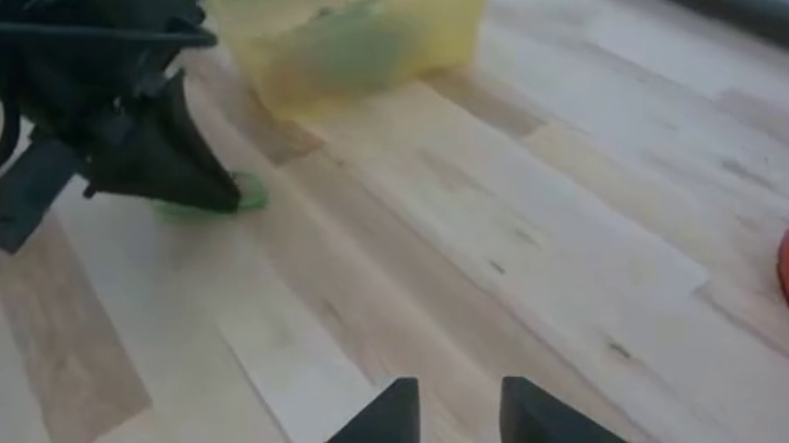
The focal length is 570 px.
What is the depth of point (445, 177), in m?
0.356
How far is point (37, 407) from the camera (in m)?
0.275
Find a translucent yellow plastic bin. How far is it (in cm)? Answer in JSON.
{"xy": [329, 42], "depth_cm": 37.7}
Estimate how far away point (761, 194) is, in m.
0.326
